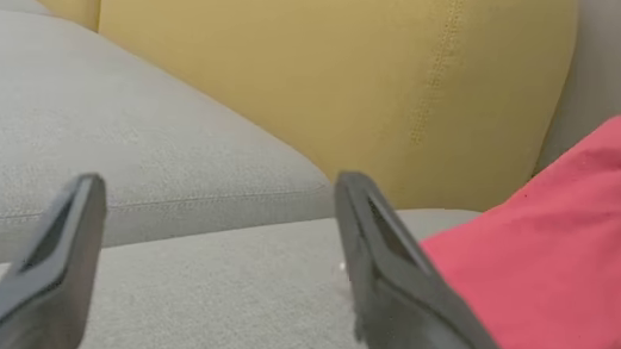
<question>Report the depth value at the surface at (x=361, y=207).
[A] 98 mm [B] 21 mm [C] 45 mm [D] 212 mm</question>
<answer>[A] 98 mm</answer>
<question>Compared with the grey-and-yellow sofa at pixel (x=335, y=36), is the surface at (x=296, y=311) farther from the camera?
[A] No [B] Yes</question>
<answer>[A] No</answer>
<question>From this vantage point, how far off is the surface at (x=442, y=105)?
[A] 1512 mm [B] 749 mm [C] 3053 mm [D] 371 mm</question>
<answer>[B] 749 mm</answer>
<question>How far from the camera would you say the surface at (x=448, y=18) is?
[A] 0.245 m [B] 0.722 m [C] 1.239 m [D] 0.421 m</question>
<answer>[B] 0.722 m</answer>
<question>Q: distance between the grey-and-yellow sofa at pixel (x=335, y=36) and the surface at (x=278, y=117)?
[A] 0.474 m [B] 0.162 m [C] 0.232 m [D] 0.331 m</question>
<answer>[B] 0.162 m</answer>
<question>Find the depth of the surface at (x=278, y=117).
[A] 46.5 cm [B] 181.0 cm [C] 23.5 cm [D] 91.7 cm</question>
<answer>[D] 91.7 cm</answer>
